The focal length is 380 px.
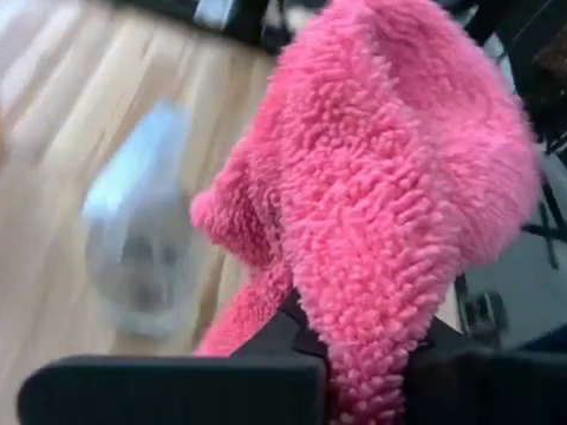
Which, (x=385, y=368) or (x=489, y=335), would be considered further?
(x=489, y=335)

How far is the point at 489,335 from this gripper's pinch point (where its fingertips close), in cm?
43.9

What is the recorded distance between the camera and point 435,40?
9.0 cm

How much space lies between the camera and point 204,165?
0.511m

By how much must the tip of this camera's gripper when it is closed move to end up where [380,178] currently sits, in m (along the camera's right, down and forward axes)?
(0.003, -0.027, -0.033)

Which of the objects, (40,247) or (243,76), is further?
(243,76)

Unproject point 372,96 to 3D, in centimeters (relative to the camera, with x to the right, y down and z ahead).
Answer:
(1.9, -2.5, 8.1)

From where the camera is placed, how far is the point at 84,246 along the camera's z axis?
0.411 meters

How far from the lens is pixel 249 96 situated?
0.608 metres

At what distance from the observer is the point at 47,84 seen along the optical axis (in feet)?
1.670

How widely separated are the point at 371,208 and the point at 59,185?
1.484ft

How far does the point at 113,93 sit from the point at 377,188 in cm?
54.2

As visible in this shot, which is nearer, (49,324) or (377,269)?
(377,269)

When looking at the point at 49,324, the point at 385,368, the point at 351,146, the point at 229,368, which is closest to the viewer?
the point at 229,368

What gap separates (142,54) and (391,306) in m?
0.624

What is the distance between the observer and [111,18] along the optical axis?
61.3 cm

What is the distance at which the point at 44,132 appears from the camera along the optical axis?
47.0 cm

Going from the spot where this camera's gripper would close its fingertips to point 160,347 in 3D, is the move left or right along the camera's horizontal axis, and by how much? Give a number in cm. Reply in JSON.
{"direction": "left", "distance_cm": 13.7}

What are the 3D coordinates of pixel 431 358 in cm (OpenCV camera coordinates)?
(2.2, 2.2, 5.5)

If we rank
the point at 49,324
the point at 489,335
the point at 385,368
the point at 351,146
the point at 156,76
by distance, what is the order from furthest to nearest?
1. the point at 156,76
2. the point at 489,335
3. the point at 49,324
4. the point at 351,146
5. the point at 385,368

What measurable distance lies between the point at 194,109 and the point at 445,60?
0.509m

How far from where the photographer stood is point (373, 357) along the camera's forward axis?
6.2 centimetres

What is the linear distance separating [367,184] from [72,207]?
431mm

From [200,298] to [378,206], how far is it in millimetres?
371

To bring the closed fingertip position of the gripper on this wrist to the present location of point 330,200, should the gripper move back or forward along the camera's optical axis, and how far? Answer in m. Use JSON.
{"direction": "back", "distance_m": 0.029}

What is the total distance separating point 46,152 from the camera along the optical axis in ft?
1.498

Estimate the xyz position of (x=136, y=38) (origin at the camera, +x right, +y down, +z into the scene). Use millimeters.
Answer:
(-226, -269, 604)
